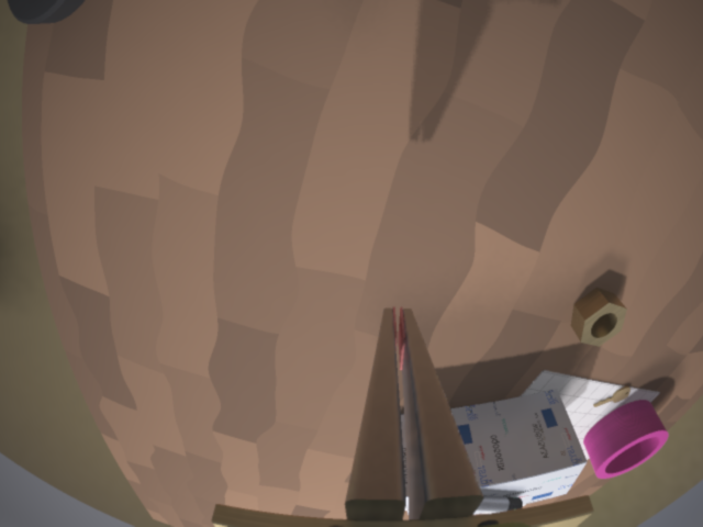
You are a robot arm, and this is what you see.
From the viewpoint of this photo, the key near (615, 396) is 29 centimetres away.
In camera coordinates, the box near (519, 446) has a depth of 25 centimetres.
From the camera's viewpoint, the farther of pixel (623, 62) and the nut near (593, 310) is the nut near (593, 310).
